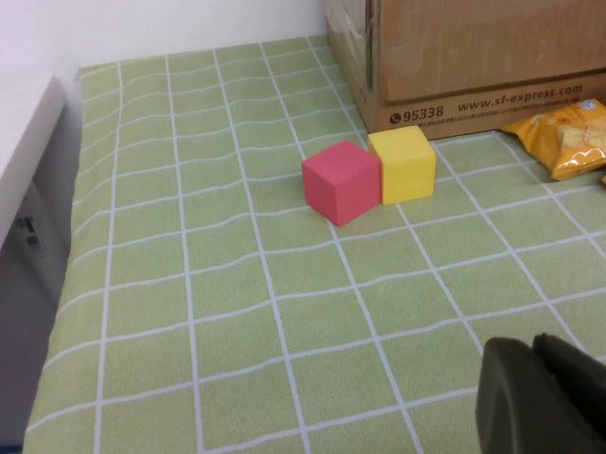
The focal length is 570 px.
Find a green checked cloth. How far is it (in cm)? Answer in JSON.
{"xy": [230, 323], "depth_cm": 32.8}
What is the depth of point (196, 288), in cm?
35.2
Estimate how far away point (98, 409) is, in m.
0.295
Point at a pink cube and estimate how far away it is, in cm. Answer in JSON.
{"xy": [342, 175], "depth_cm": 36.5}
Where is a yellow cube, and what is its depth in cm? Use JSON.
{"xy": [402, 148], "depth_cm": 38.0}
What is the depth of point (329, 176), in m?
0.365
